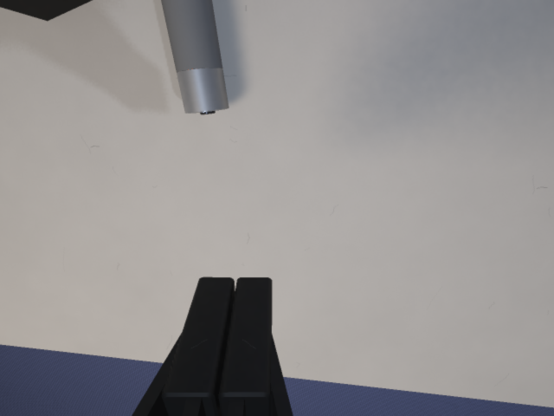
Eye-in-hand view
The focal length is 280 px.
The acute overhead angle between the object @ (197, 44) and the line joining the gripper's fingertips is 83°.
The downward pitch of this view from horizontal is 68°.
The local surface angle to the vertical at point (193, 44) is 77°.
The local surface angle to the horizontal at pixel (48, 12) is 90°.
